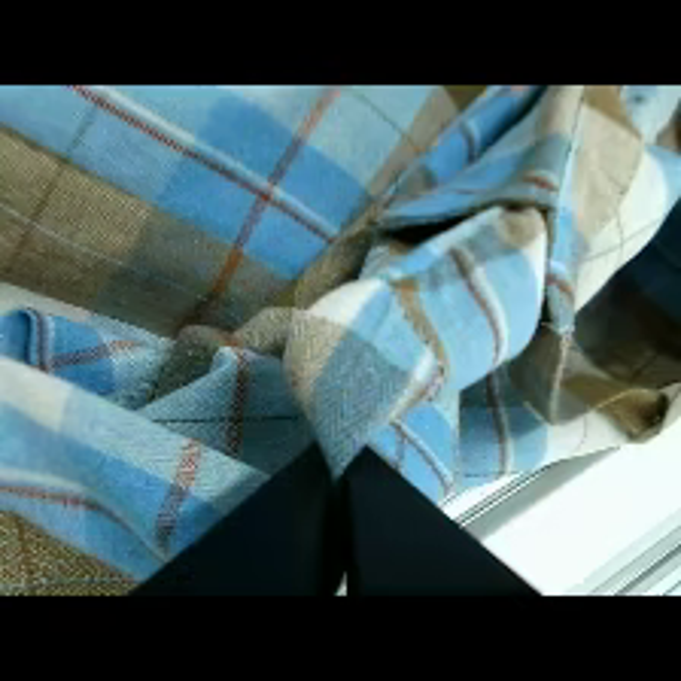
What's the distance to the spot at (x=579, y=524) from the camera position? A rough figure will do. about 37 centimeters
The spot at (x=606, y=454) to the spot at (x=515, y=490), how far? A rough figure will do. about 6 centimeters
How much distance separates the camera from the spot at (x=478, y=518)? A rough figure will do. about 34 centimeters
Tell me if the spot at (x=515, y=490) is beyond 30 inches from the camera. no
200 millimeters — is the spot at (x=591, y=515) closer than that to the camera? no
